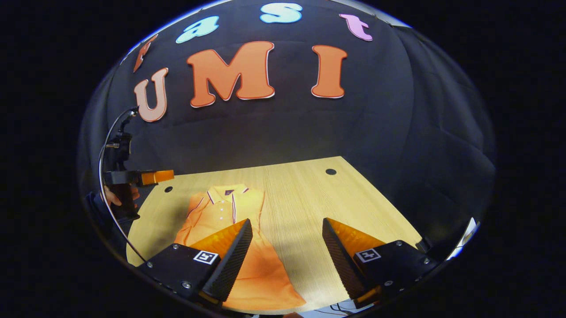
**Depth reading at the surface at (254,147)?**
646 millimeters

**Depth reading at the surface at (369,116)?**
588 millimeters

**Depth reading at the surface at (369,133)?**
645 millimeters

